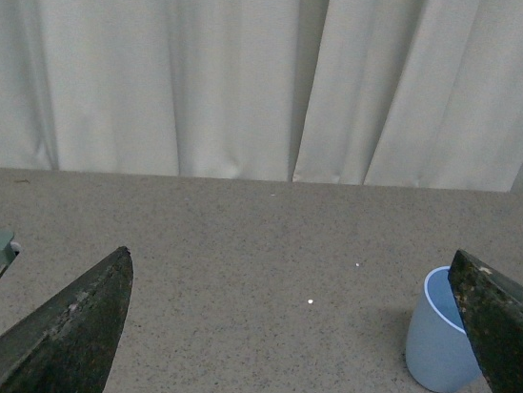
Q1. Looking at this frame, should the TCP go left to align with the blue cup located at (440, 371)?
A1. No.

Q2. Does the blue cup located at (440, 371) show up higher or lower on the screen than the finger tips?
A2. Lower.

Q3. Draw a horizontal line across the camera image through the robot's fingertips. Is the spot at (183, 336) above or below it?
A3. Below.

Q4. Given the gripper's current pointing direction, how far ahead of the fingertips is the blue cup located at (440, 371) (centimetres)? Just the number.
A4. 13.2

